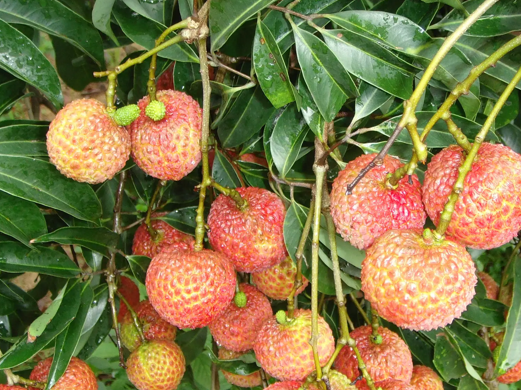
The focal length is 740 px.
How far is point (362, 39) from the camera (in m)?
0.271
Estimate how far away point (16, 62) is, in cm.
28.8
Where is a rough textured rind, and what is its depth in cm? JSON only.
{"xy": [418, 279], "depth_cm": 21.7}
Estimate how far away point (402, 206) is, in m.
0.239
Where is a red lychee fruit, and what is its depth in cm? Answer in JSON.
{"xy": [481, 195], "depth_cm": 22.3}
